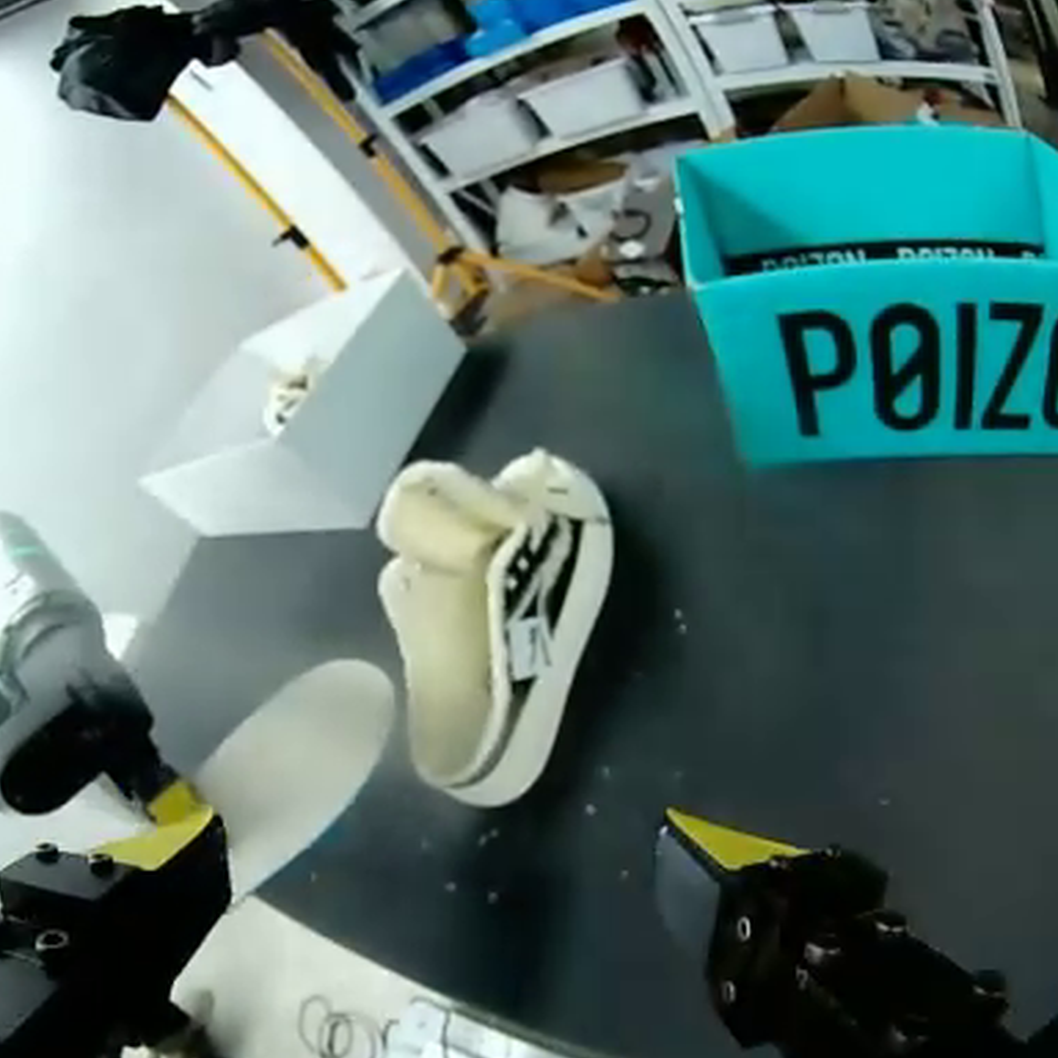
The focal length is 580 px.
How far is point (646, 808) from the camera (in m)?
0.304
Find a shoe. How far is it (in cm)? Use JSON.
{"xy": [494, 579], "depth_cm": 31.4}
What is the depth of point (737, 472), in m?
0.379
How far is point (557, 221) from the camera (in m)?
2.081
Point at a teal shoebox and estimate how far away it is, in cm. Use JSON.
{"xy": [888, 282], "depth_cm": 20.7}
